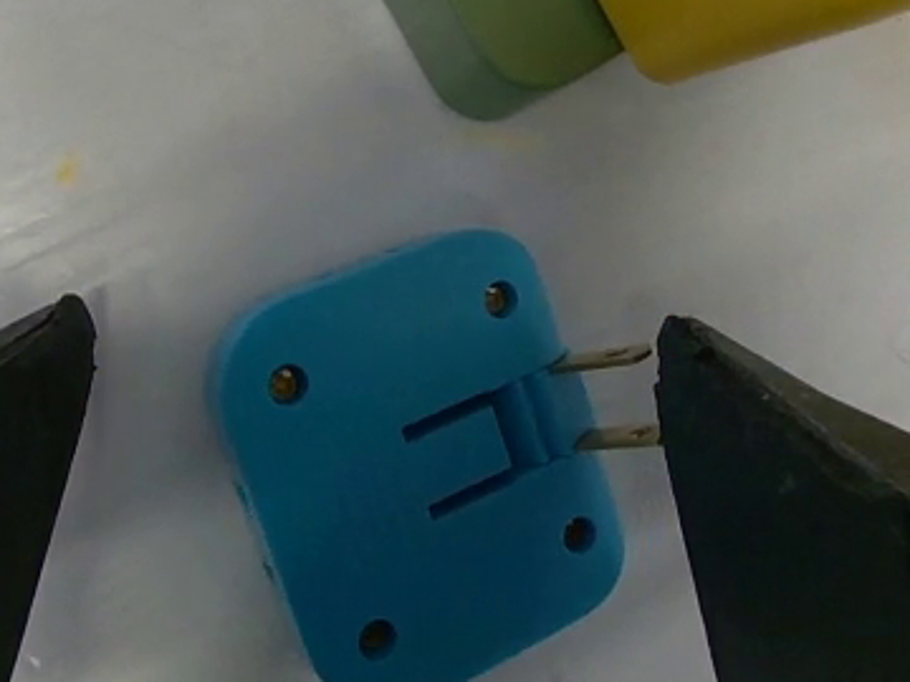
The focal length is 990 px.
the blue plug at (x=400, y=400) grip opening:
55 millimeters
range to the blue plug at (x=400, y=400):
150 millimeters
